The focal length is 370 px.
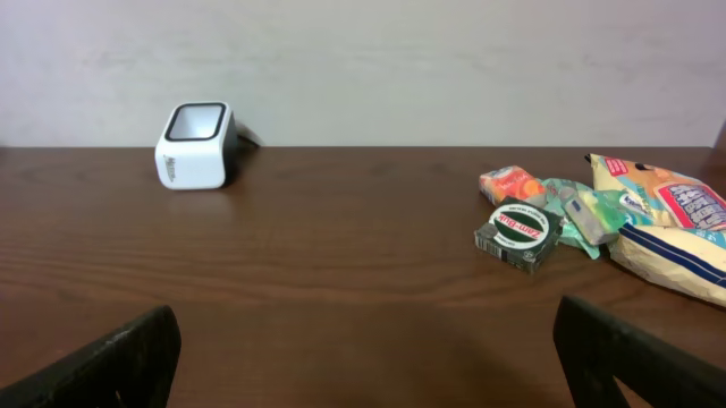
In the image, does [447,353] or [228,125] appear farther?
[228,125]

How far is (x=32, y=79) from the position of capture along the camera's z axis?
58.2 centimetres

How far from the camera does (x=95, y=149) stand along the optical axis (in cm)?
63.4

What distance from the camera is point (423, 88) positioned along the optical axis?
0.573m

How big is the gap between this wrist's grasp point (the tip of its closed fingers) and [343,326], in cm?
21.7

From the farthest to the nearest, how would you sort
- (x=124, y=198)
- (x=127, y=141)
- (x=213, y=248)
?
(x=127, y=141) → (x=124, y=198) → (x=213, y=248)

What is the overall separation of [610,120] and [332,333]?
1.889ft

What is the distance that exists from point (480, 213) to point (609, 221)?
0.131m

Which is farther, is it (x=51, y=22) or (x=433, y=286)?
(x=51, y=22)

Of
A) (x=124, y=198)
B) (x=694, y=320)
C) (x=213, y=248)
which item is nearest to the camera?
(x=694, y=320)

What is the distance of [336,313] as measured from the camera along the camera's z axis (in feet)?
1.027

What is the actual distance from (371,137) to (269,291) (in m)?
0.354

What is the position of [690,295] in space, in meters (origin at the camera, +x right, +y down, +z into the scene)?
(0.288, 0.081, 0.317)

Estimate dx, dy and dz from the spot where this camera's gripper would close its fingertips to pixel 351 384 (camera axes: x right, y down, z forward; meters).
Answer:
(-0.006, 0.093, 0.163)

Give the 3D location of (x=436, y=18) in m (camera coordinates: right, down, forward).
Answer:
(0.109, -0.262, 0.522)

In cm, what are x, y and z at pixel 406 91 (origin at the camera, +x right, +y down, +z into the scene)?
(7.3, -17.4, 57.5)

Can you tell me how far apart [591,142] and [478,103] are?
0.210 m

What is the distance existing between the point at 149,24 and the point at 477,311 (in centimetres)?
58.5

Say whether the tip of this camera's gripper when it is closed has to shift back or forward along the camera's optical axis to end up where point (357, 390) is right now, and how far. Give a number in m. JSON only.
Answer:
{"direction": "forward", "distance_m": 0.159}

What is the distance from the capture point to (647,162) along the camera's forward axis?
56.3 cm

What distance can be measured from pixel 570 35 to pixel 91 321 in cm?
67.4

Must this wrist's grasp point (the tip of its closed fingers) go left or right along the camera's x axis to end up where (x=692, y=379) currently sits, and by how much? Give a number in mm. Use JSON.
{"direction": "right", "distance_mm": 53}

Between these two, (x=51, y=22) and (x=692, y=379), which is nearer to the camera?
(x=692, y=379)

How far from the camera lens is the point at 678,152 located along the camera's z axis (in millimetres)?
591

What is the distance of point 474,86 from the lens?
569 mm

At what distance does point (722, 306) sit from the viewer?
0.308 meters

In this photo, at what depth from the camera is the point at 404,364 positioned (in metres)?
0.270
